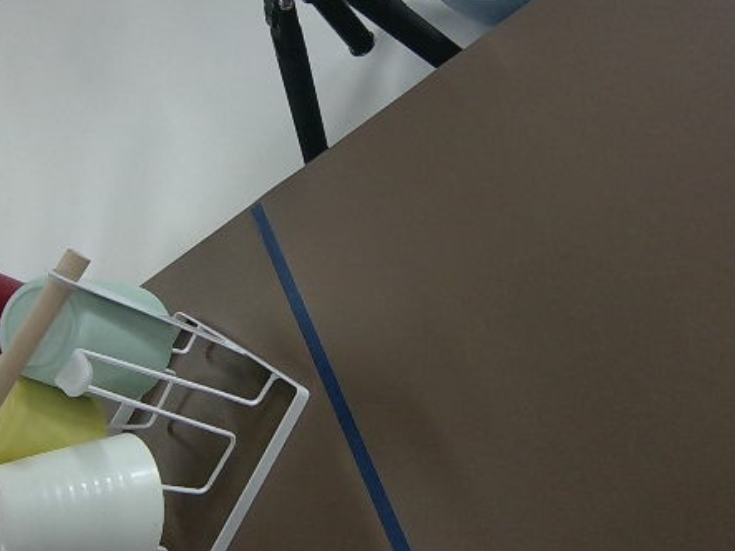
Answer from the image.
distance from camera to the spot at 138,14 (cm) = 90
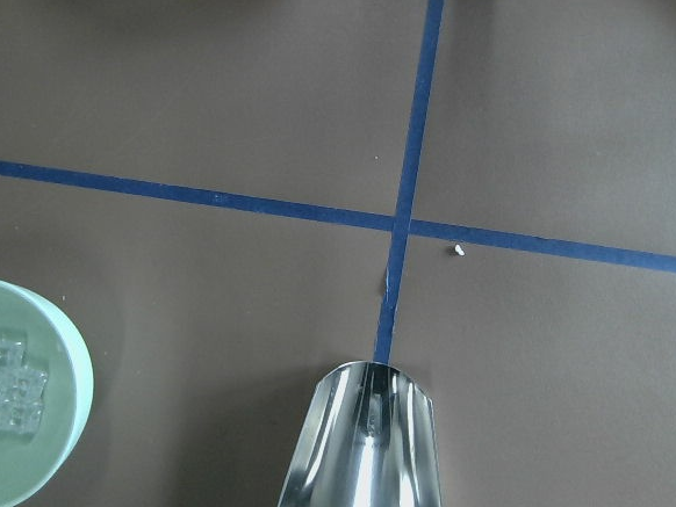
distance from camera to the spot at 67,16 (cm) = 36
